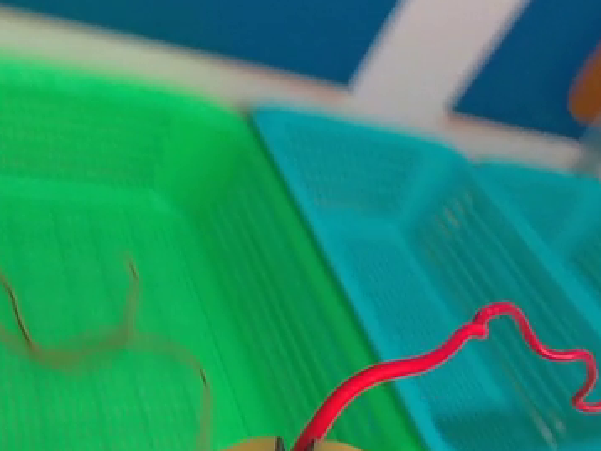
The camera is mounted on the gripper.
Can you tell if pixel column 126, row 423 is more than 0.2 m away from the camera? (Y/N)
Y
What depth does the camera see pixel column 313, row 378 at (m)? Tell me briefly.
About 0.427 m.
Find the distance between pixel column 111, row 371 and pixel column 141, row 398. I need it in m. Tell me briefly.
Roughly 0.026 m.
